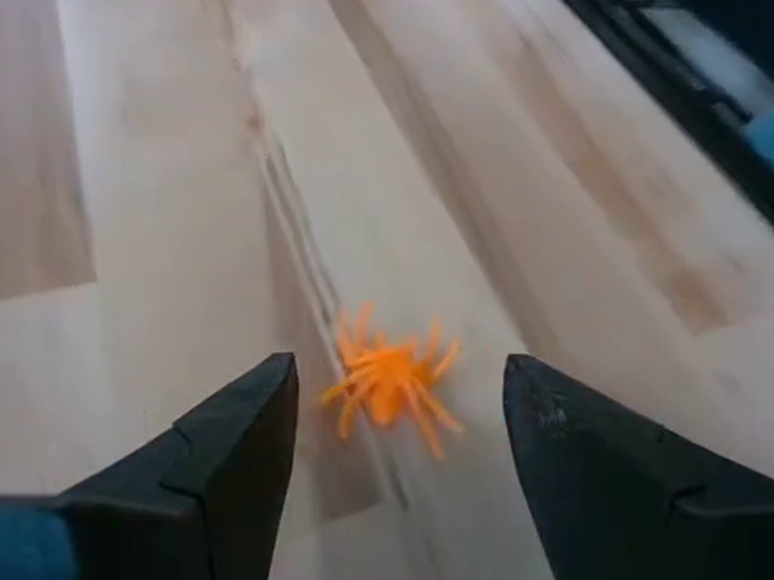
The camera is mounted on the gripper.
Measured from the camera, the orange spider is twelve centimetres away.
